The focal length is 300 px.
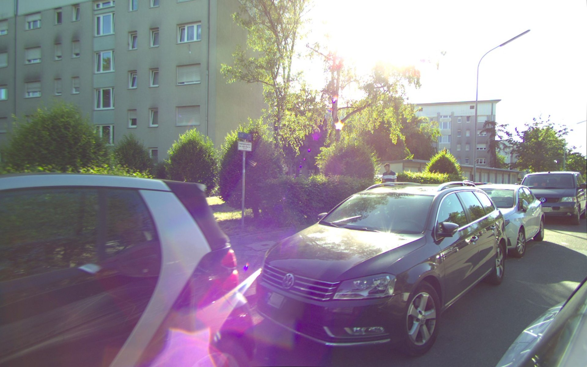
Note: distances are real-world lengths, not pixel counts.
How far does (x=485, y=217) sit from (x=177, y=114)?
1999 cm

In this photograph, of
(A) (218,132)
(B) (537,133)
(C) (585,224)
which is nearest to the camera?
(C) (585,224)

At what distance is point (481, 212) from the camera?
412 centimetres

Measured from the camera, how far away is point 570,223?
1063cm

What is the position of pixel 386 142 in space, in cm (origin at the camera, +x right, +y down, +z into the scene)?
(1078, -394, 3359)

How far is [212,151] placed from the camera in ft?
44.2

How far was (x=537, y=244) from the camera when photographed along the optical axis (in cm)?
716

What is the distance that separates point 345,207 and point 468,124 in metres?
65.7

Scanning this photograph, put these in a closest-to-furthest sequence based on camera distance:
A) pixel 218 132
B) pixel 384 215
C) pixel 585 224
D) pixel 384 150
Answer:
pixel 384 215, pixel 585 224, pixel 218 132, pixel 384 150

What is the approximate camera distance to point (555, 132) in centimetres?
4365

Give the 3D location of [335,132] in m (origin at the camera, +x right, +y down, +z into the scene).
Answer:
(3.13, -3.07, 20.49)

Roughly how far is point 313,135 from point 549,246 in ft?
181

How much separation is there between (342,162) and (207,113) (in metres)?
11.4

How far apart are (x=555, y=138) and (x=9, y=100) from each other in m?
65.0

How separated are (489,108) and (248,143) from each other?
65.3 m

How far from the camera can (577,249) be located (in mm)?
6645

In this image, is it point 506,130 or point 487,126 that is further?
point 487,126

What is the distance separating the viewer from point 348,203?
14.2ft

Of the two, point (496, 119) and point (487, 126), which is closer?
point (496, 119)

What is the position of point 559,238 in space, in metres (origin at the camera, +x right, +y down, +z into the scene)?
(7.04, 1.47, 7.92)

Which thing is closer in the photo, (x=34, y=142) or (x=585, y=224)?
(x=34, y=142)

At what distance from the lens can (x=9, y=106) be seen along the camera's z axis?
25.5 meters

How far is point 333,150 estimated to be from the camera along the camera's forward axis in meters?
12.2
